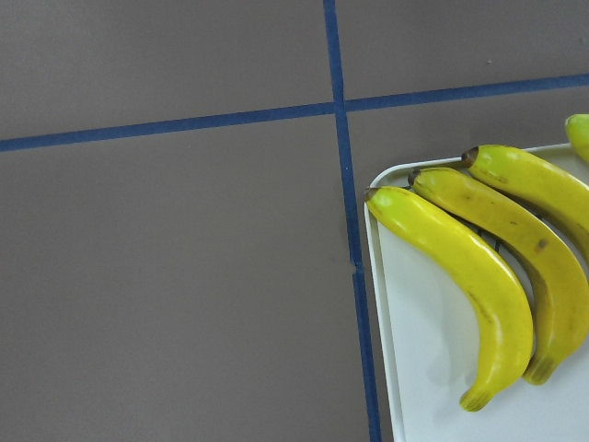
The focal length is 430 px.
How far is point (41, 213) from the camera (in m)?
0.37
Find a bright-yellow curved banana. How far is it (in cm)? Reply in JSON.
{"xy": [490, 283], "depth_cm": 32.5}
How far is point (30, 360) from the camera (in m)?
0.37
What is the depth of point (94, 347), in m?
0.37
